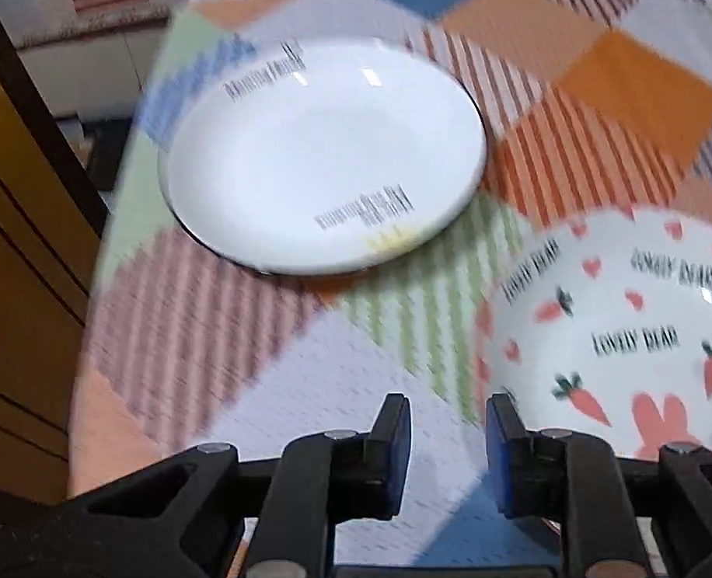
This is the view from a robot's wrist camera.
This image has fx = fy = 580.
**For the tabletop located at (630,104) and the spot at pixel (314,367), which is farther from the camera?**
The tabletop located at (630,104) lies farther out.

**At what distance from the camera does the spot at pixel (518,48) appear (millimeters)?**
That's 442 mm.

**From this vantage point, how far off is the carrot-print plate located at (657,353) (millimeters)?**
Looks like 280 mm.

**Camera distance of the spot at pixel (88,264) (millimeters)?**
608 mm or so.

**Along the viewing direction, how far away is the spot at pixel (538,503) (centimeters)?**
I'd estimate 10.1 cm.

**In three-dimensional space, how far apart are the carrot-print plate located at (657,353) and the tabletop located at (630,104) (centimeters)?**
Best guess: 22.7 cm.

